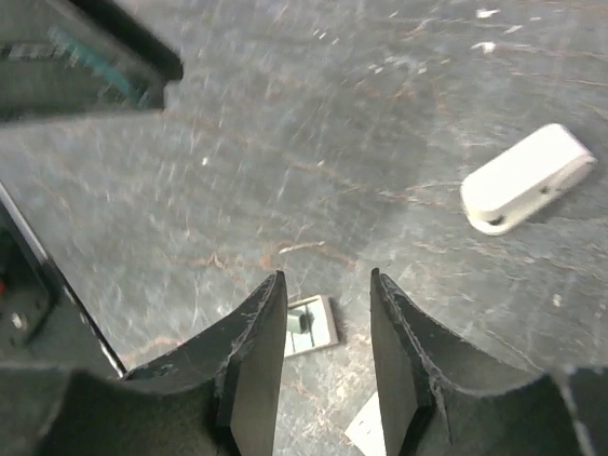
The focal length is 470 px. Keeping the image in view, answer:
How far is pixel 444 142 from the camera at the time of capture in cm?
27.9

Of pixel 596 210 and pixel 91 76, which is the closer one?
pixel 91 76

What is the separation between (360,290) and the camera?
28.2 cm

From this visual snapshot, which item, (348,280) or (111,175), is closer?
(348,280)

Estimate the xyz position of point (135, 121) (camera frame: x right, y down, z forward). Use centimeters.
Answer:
(-15.1, -9.6, 43.1)

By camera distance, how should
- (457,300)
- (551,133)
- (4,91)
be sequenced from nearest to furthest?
1. (4,91)
2. (551,133)
3. (457,300)

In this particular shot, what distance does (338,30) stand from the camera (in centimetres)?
34.2

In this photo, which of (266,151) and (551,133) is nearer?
(551,133)

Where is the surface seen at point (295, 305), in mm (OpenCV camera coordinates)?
(-5, 48, 294)

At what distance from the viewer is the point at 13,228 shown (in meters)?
0.47

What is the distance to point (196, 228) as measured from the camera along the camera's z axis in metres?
0.36

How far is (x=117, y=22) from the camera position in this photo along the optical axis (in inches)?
7.96

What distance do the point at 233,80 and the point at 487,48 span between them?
0.20 metres

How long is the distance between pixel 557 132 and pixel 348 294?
0.15 m

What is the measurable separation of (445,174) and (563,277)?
0.09m

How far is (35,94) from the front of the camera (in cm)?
17.4

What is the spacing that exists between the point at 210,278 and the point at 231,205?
0.06 m

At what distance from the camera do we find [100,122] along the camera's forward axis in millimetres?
455

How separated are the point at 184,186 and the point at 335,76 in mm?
147

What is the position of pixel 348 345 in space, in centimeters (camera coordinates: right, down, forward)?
(2.7, 7.0, 27.7)

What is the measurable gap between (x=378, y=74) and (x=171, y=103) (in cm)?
19.2

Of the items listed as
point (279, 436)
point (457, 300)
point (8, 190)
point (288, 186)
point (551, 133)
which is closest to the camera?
point (551, 133)

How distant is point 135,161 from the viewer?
1.366 feet
